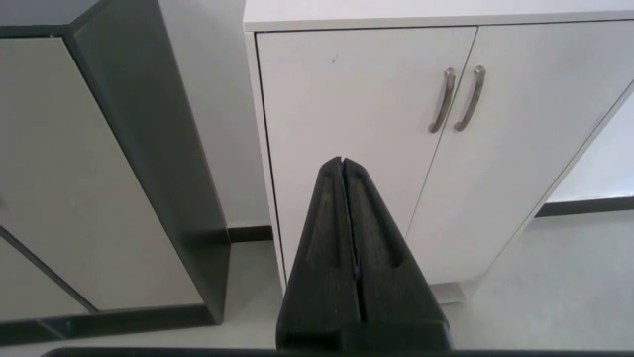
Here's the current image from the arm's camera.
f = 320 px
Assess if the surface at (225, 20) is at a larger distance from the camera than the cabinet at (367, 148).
yep
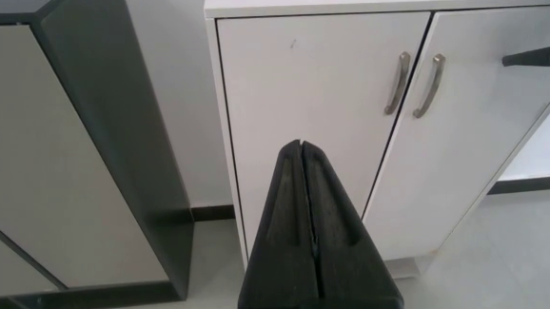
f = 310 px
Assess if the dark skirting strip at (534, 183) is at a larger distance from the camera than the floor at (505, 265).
yep
